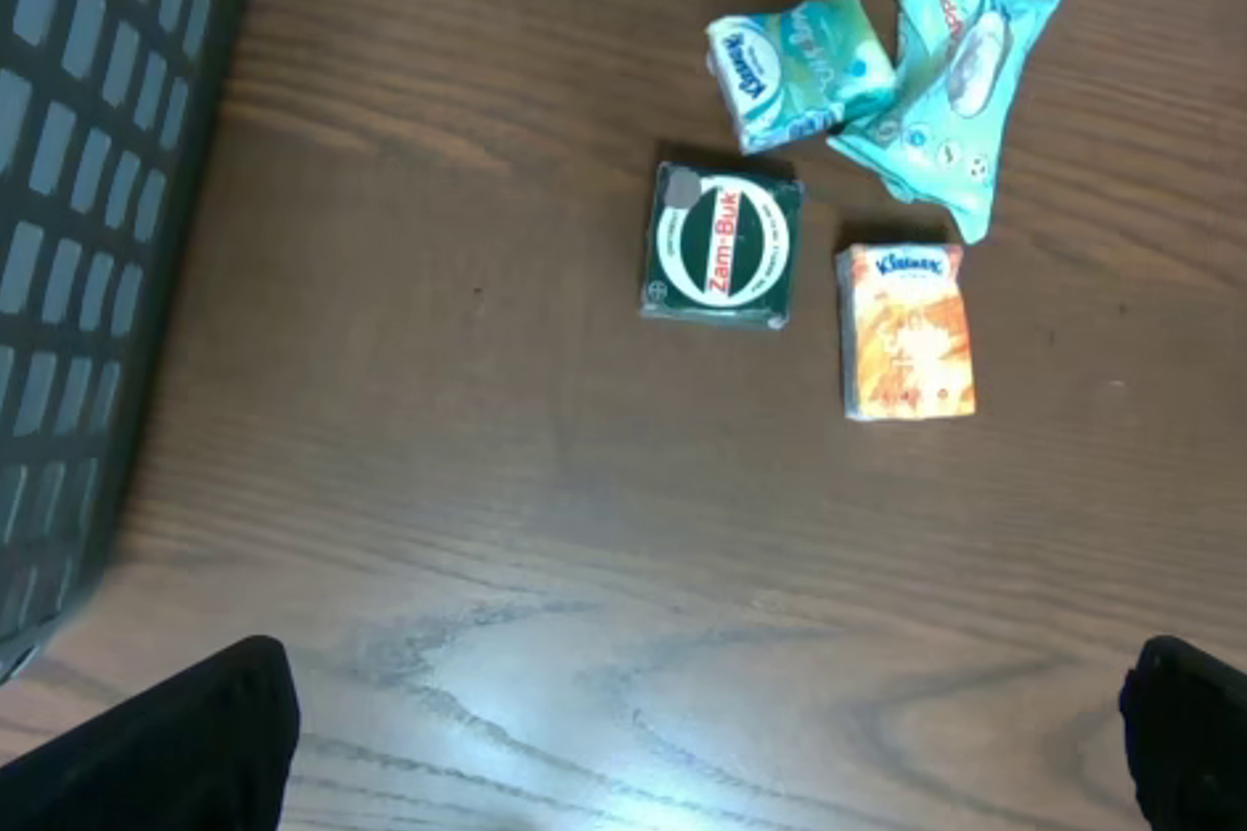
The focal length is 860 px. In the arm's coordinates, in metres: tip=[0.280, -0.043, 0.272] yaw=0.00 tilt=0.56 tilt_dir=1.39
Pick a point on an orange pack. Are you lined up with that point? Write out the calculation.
Orange pack: pixel (904, 316)
Going straight down, the gripper lands at: (627, 523)
Error right in the picture ≈ 0.112 m
Error up in the picture ≈ 0.088 m
Picture right, in the arm's axes = (cos(yaw), sin(yaw)) = (cos(0.00), sin(0.00)) = (1.000, 0.000)
Picture up, in the arm's axes = (-sin(yaw), cos(yaw)) = (0.000, 1.000)
Move = error right · picture right + error up · picture up = 0.112 · (1.000, 0.000) + 0.088 · (0.000, 1.000) = (0.112, 0.088) m
Target = tip + move = (0.280, -0.043) + (0.112, 0.088) = (0.392, 0.045) m
Length of the move = √(0.112² + 0.088²) = 0.142 m
Lined up (within 0.02 m)? 0.142 ≥ 0.02, so no
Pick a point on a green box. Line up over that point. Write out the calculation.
Green box: pixel (729, 213)
Going straight down, the gripper lands at: (627, 523)
Error right in the picture ≈ 0.040 m
Error up in the picture ≈ 0.131 m
Picture right, in the arm's axes = (cos(yaw), sin(yaw)) = (cos(0.00), sin(0.00)) = (1.000, 0.000)
Picture up, in the arm's axes = (-sin(yaw), cos(yaw)) = (0.000, 1.000)
Move = error right · picture right + error up · picture up = 0.040 · (1.000, 0.000) + 0.131 · (0.000, 1.000) = (0.040, 0.131) m
Target = tip + move = (0.280, -0.043) + (0.040, 0.131) = (0.320, 0.088) m
Length of the move = √(0.040² + 0.131²) = 0.137 m
Lined up already (within 0.02 m)? 0.137 ≥ 0.02, so no
